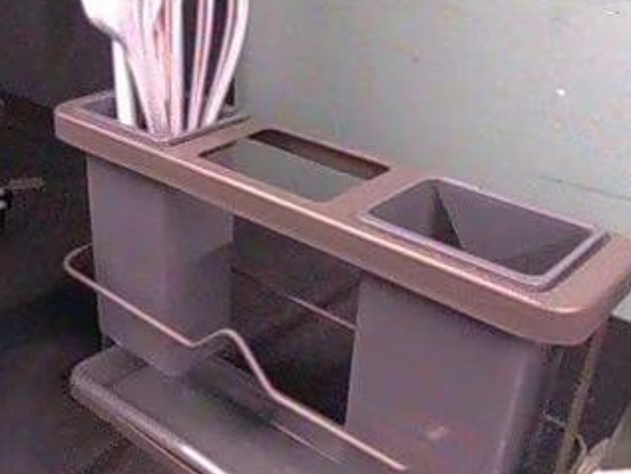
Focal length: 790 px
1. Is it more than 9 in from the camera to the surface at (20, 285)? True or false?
true
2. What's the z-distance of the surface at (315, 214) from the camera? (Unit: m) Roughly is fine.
0.26 m
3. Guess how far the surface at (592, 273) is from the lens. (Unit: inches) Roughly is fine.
10 in
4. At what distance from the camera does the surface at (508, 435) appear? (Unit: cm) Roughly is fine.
26 cm
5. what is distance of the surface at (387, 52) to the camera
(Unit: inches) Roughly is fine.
35 in
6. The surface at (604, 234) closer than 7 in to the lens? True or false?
false
